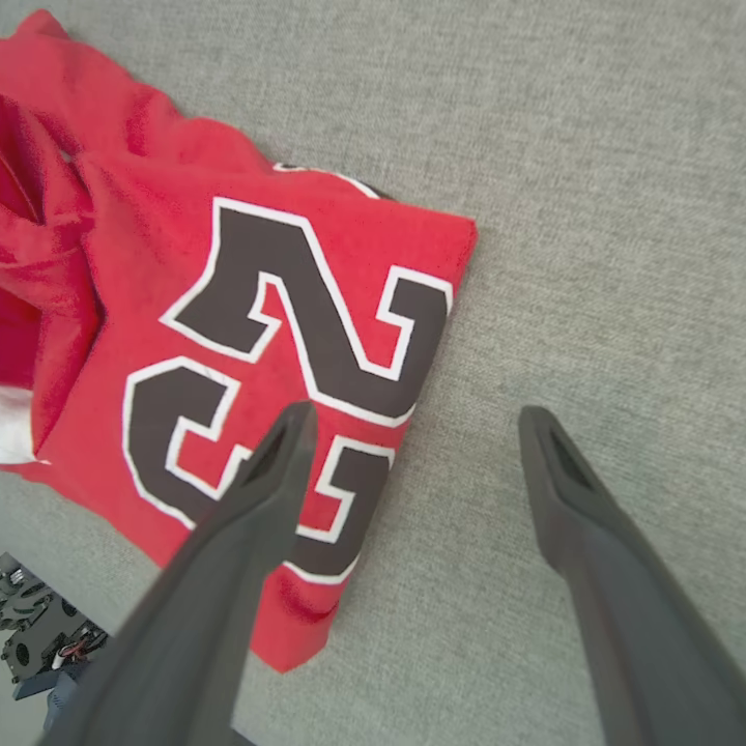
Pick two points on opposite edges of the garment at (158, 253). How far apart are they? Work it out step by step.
Real size: about 14.1 cm
Endpoints: (46, 483), (222, 124)
Size in pixels = sqrt((222 - 46)^2 + (483 - 124)^2) = 400 px
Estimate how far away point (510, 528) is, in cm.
14.4
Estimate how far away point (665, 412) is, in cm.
12.6
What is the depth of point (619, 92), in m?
0.13
